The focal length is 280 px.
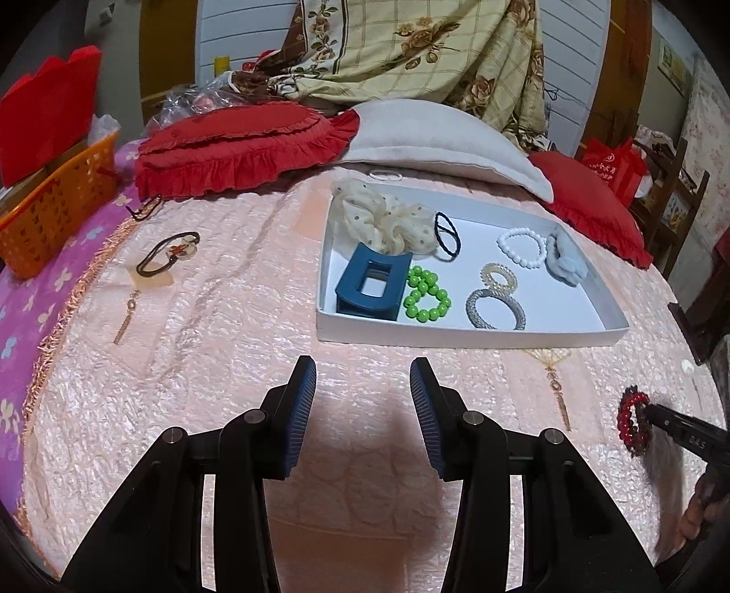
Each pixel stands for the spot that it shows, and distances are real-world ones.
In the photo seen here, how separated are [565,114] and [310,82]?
1.113 meters

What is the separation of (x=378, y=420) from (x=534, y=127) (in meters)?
1.180

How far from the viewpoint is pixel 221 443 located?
0.209 feet

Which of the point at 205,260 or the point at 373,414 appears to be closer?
the point at 373,414

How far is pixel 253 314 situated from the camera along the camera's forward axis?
0.209 metres

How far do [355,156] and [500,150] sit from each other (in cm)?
25.3

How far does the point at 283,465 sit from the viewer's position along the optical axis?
0.211 ft

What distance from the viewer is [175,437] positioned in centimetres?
6.4

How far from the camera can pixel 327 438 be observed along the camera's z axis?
15.4 cm

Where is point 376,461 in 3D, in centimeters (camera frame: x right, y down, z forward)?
(0.9, 9.6, 14.7)

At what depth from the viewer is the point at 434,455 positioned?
0.245 ft

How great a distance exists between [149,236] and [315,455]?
1.004 ft

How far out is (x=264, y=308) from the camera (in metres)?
0.214

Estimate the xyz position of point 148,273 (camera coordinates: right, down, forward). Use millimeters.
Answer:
(-216, -26, 225)

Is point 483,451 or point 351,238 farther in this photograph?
point 351,238

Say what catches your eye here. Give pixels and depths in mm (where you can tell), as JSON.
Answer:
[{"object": "orange basket", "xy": [49, 205]}, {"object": "hair tie", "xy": [168, 253]}, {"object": "silver bangle", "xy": [494, 308]}, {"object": "white tray", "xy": [470, 339], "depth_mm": 198}, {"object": "green bead bracelet", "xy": [426, 297]}, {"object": "cream scrunchie", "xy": [383, 224], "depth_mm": 260}]

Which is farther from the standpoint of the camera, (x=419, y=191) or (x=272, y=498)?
(x=419, y=191)

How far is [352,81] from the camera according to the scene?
28.33 inches
